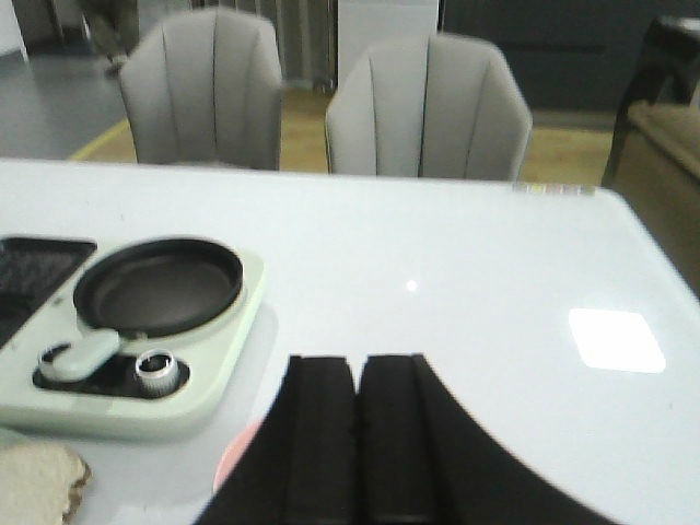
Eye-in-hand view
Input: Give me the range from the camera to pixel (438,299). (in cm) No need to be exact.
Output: around 67 centimeters
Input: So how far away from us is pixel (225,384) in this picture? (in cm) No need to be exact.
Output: around 50 centimeters
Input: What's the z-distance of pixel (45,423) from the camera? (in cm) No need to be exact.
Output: around 46 centimeters
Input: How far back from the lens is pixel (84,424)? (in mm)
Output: around 448 millimeters
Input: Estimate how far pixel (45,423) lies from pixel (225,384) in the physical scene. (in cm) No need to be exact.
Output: around 15 centimeters
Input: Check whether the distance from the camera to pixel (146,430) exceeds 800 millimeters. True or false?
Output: false
